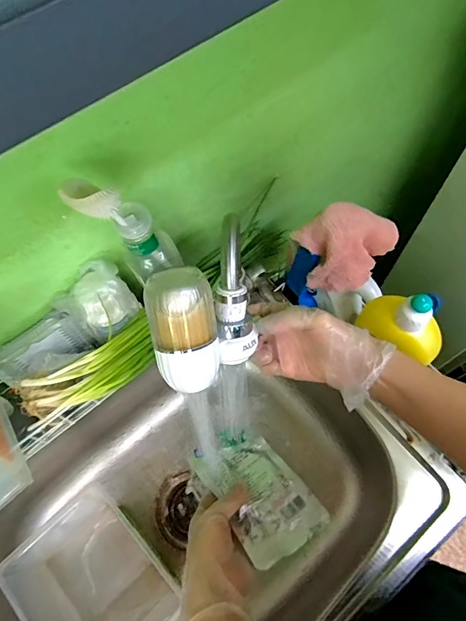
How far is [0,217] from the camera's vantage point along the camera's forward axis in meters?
0.404

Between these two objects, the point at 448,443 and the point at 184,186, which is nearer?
the point at 448,443

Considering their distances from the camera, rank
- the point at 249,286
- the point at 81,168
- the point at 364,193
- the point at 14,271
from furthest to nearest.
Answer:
the point at 364,193 → the point at 249,286 → the point at 14,271 → the point at 81,168

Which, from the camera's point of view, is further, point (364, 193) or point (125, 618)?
point (364, 193)

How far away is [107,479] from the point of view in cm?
67.3

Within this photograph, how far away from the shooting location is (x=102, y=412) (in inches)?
28.98

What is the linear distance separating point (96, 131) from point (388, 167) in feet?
1.753

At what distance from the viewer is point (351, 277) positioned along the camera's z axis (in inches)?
21.10

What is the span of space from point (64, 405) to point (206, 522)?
218 mm

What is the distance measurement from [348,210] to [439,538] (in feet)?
1.323

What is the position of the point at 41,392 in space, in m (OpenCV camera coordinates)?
(-0.234, 0.100, 0.510)

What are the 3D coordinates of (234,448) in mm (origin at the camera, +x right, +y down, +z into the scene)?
(2, 171, 516)

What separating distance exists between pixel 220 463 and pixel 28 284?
31.2cm

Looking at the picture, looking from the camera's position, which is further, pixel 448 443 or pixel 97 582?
pixel 97 582

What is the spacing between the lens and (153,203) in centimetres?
50.9

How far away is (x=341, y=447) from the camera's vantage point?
25.45 inches

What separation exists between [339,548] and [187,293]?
46.6 cm

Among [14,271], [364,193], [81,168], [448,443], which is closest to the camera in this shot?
[448,443]

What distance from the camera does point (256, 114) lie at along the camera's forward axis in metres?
0.488

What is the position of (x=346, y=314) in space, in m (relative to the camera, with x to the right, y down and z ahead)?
(0.169, 0.006, 0.620)

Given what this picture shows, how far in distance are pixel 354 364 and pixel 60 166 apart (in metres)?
0.342

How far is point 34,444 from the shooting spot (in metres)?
0.517

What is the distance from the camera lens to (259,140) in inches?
20.55
